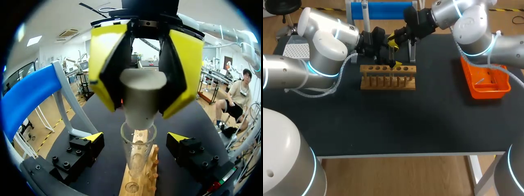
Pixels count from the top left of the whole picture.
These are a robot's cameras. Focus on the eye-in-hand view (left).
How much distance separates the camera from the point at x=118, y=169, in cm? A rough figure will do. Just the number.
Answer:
18
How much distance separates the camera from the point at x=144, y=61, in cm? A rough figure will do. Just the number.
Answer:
243
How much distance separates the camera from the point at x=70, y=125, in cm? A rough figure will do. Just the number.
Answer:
26
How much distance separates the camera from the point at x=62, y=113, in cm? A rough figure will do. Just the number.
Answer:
21
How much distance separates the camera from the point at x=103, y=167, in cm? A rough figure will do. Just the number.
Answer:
18
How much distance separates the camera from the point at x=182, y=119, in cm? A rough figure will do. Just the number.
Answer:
33
